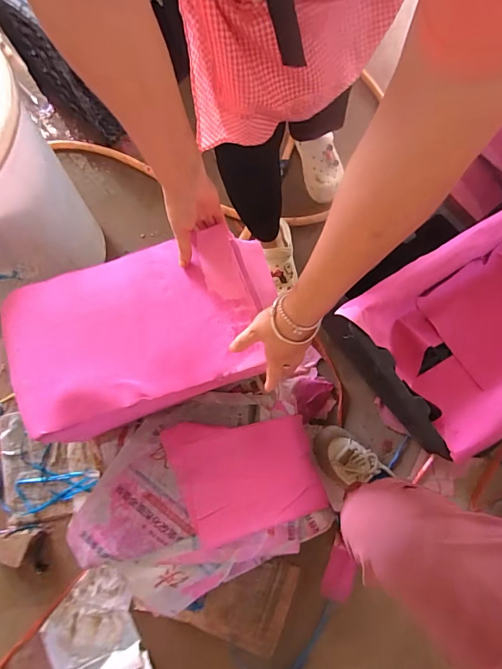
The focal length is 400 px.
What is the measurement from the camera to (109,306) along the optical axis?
24.36 inches

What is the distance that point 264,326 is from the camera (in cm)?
47.1

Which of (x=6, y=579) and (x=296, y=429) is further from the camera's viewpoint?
(x=6, y=579)

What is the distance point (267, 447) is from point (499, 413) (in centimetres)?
36.8

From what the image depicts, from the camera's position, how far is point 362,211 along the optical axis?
0.32m

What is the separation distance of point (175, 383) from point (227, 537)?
256 mm

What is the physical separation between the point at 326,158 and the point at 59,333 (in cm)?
80.9

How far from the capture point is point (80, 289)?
2.058 feet

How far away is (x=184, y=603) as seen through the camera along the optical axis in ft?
2.08

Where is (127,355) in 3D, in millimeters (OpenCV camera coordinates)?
(-182, 34, 597)

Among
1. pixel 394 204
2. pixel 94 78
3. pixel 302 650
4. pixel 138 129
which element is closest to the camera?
pixel 394 204

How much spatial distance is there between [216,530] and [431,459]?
1.875ft

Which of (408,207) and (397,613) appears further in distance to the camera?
(397,613)

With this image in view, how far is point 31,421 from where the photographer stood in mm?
574

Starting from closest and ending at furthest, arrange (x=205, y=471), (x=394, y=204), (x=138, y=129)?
(x=394, y=204), (x=138, y=129), (x=205, y=471)

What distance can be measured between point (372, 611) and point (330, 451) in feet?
1.20

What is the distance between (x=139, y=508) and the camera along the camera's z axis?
24.84 inches

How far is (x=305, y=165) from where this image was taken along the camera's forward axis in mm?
1094

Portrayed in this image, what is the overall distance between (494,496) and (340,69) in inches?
36.15

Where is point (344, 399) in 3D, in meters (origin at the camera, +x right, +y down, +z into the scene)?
(0.234, 0.164, 0.967)

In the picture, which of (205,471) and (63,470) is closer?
(205,471)

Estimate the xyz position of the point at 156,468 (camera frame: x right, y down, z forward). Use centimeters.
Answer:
(-15.6, 22.4, 64.9)

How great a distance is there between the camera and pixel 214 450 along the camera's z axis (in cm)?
64.2
